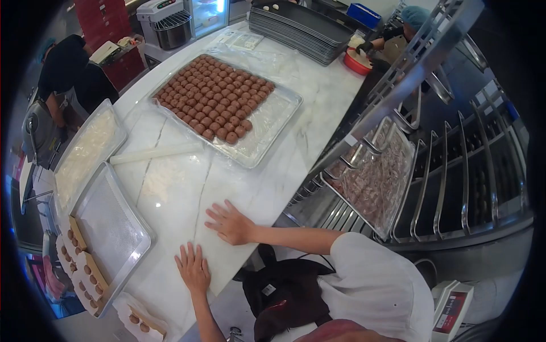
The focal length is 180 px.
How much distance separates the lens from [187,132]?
0.555 metres

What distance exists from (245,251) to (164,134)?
0.506 metres

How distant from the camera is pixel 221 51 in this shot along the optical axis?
0.737 meters

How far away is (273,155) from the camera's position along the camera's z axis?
60.9 centimetres

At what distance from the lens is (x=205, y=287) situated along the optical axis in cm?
40.9

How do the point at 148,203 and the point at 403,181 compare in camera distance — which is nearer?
the point at 148,203

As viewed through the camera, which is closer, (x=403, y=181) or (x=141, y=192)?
(x=141, y=192)

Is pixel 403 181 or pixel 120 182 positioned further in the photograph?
pixel 403 181

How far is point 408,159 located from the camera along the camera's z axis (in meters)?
0.724

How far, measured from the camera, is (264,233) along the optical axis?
1.598 feet

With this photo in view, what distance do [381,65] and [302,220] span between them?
129.5 cm

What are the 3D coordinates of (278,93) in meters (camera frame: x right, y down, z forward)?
(0.019, -0.336, 0.704)

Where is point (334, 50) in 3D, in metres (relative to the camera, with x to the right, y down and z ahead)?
(0.317, -0.636, 0.724)

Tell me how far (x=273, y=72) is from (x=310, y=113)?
10.78 inches

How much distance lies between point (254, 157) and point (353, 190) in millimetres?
386

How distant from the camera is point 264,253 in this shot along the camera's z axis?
1.267 meters

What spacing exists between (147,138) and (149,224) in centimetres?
32.5

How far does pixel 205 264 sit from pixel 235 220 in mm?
174

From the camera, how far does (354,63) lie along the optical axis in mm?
841

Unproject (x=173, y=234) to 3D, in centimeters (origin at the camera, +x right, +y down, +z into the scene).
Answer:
(-32.3, 20.1, 47.2)

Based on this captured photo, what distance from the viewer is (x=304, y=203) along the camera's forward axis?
1495 millimetres
